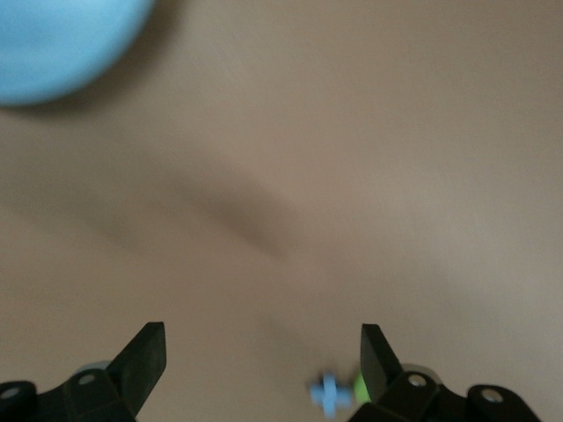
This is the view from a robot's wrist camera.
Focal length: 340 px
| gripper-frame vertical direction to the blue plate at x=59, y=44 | Up. |
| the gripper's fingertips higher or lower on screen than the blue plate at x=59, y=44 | Lower. |
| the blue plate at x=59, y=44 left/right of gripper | Left. |
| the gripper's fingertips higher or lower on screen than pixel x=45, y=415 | Higher. |
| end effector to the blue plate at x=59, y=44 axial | 5 cm. |
